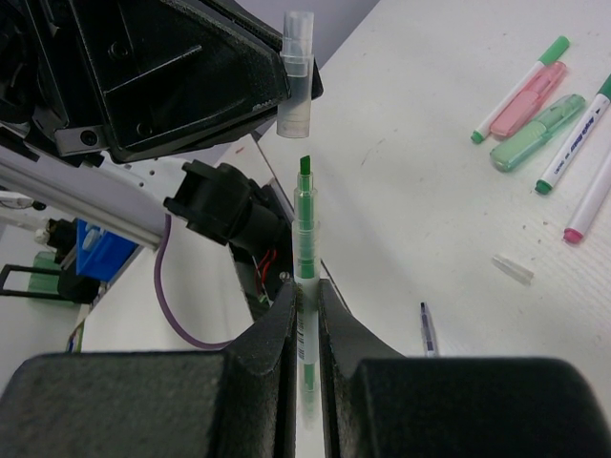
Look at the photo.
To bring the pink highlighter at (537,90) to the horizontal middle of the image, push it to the left.
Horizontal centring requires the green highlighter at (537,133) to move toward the left.
